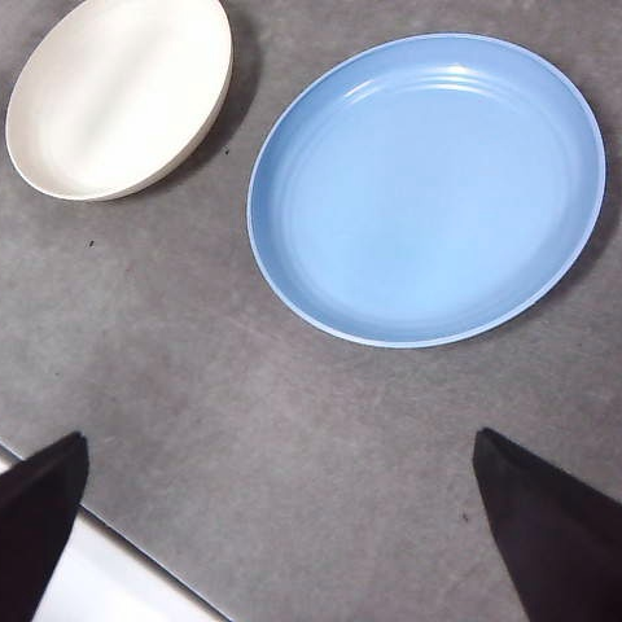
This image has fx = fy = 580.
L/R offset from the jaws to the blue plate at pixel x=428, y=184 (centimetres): 8.8 to the right
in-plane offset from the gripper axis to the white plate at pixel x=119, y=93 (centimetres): 13.0 to the left, 6.3 up
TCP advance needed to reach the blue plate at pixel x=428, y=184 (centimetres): 25.2
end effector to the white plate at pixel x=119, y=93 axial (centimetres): 39.8
